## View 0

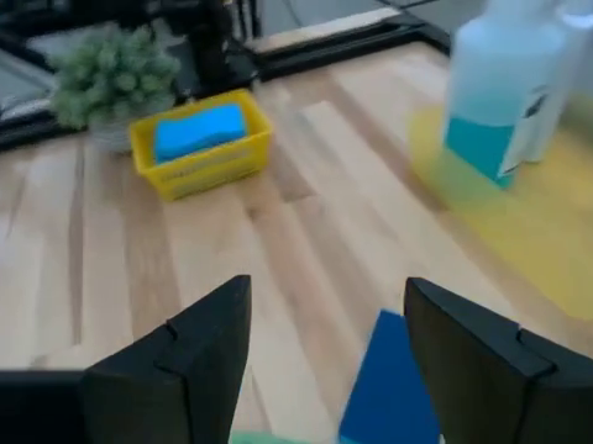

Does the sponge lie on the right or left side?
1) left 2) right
1

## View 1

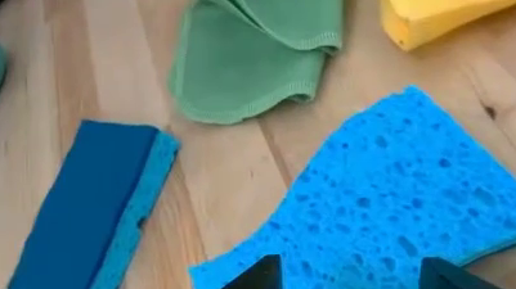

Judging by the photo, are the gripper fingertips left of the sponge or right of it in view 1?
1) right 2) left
2

